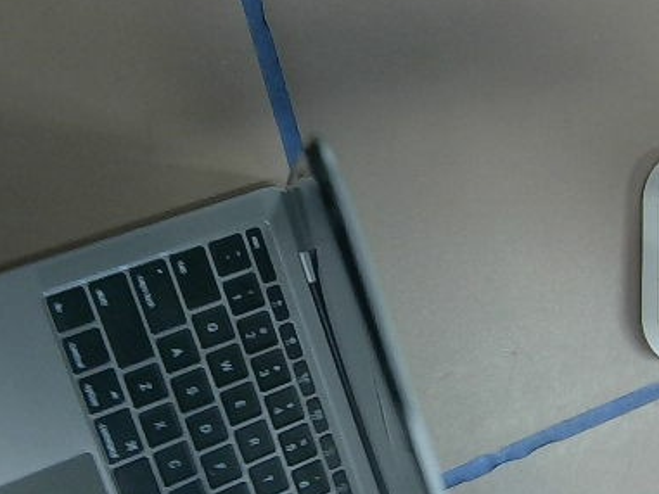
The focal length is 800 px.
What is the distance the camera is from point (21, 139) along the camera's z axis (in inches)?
13.95

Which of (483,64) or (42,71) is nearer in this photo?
(42,71)

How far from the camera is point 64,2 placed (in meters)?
0.363

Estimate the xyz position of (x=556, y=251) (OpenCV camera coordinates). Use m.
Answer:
(0.121, 0.002, 0.432)

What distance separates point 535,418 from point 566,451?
0.027 meters

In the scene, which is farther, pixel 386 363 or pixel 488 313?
pixel 488 313

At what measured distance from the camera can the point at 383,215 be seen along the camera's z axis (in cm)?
40.4

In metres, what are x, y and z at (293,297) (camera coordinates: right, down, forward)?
(-0.017, 0.024, 0.384)

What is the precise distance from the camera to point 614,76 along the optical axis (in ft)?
1.467

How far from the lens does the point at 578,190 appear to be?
438 mm

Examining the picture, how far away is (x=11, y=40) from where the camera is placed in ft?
1.166

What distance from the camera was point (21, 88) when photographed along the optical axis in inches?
14.00

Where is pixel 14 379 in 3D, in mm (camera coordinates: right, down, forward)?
(-136, 57, 346)

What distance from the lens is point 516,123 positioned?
42.8cm

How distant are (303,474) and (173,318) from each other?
0.320 ft

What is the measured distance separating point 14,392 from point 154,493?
0.076m

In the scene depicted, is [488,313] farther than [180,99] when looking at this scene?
Yes

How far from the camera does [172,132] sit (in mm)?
374

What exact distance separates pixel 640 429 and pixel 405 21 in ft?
0.839

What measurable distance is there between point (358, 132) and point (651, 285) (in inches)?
7.24

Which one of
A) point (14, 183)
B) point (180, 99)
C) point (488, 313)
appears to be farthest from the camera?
point (488, 313)

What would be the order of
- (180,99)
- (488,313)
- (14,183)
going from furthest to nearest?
(488,313), (180,99), (14,183)

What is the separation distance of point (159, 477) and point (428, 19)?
0.260m
